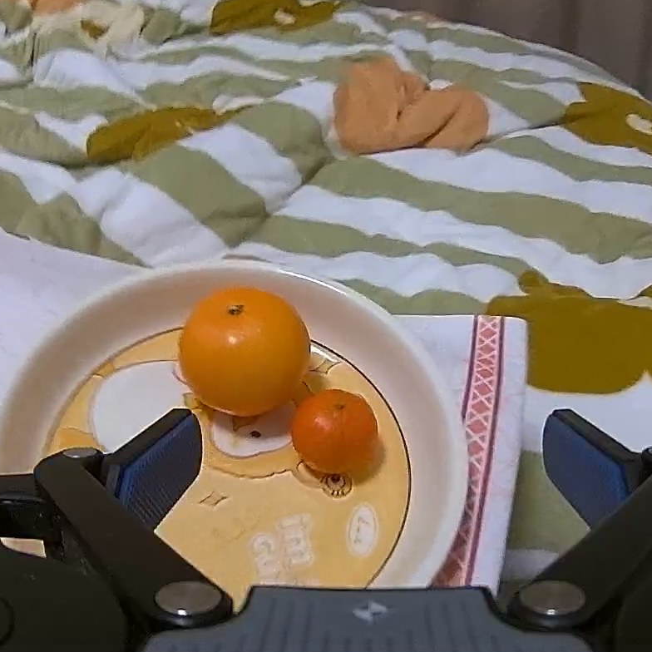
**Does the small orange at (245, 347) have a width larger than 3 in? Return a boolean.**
False

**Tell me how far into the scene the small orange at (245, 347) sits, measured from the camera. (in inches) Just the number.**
9.9

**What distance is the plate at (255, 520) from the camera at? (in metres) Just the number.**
0.239

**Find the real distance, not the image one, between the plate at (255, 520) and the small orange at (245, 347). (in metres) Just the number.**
0.072

